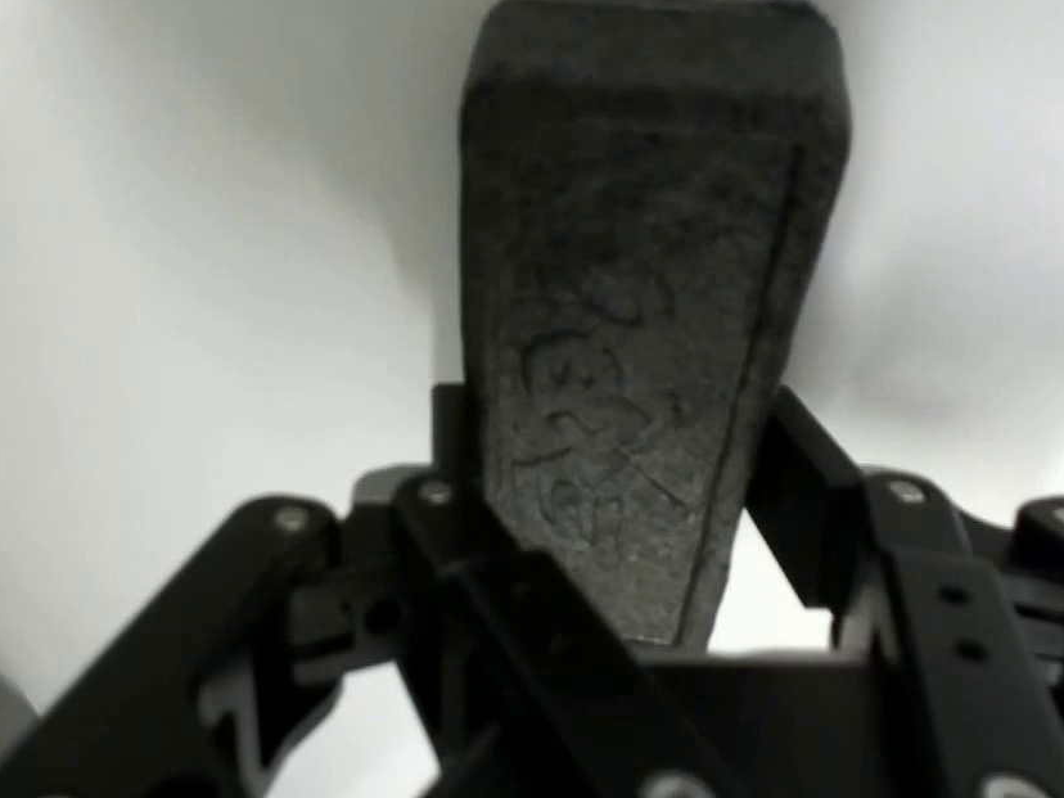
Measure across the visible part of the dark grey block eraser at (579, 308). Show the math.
Actual size ≈ 4.8 cm
Edge pixels: (463, 299), (794, 326)
Apparent size = sqrt((794 - 463)^2 + (326 - 299)^2) = 332 px
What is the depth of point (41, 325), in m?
0.35
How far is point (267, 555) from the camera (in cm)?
10.9
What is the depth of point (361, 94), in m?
0.19
